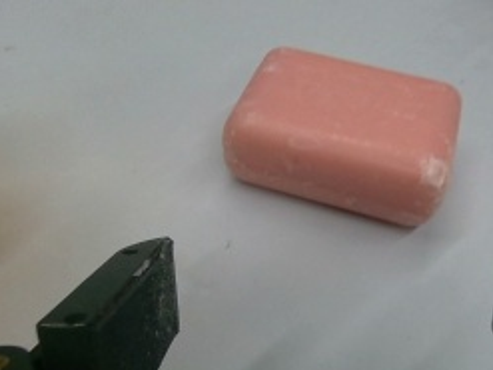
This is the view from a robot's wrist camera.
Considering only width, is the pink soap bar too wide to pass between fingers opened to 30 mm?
Yes
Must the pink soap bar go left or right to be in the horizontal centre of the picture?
Left
